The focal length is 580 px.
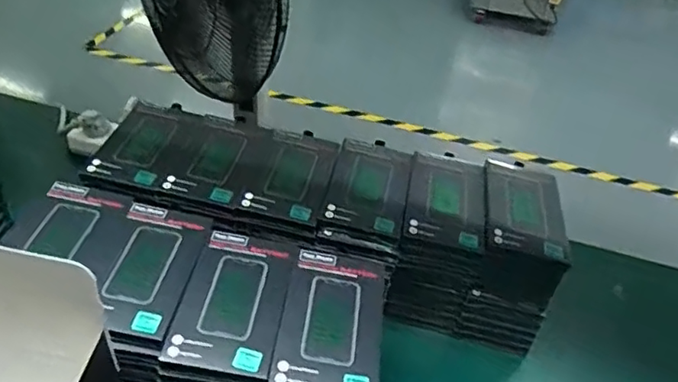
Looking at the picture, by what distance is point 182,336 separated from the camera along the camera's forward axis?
16.72 inches

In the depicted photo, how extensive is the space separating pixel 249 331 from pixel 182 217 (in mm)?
144

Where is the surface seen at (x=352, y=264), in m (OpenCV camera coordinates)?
(0.011, 0.063, 0.498)

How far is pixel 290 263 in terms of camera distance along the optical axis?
1.614 ft

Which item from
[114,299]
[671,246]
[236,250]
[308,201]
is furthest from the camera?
[671,246]

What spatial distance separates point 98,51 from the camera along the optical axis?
8.839 feet

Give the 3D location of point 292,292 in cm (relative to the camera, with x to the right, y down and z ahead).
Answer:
(-3.8, 8.1, 46.8)

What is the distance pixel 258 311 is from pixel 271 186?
6.05 inches

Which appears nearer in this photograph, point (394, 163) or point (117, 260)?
point (117, 260)

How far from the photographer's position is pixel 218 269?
479 millimetres

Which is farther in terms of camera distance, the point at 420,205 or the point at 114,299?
the point at 420,205

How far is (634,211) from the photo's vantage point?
209.5cm

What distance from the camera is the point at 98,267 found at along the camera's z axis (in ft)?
1.556

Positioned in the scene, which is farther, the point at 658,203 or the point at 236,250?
the point at 658,203

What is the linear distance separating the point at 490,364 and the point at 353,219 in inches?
10.41

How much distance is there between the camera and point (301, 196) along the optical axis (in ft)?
1.848

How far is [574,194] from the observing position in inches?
84.88

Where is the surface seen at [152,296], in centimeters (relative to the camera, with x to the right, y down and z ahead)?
(-14.6, 8.3, 45.6)

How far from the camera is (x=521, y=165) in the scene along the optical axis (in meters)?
0.638

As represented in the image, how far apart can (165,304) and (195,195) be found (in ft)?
0.443

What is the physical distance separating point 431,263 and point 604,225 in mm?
1856

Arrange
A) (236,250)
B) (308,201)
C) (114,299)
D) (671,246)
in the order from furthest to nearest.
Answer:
1. (671,246)
2. (308,201)
3. (236,250)
4. (114,299)

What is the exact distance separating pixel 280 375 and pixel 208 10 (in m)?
0.747
